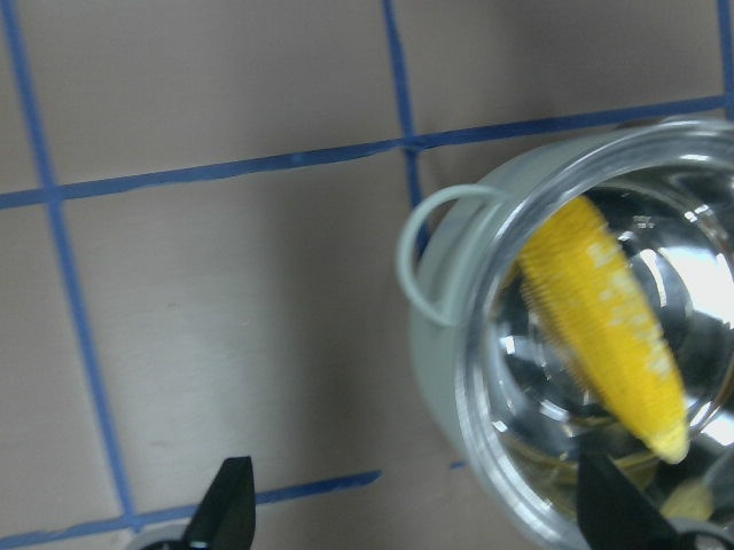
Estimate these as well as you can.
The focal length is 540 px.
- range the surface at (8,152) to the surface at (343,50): 234 millimeters
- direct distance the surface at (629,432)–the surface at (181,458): 324 millimeters
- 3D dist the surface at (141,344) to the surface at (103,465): 97 millimeters
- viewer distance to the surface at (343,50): 363 millimeters
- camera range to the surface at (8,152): 357 millimeters
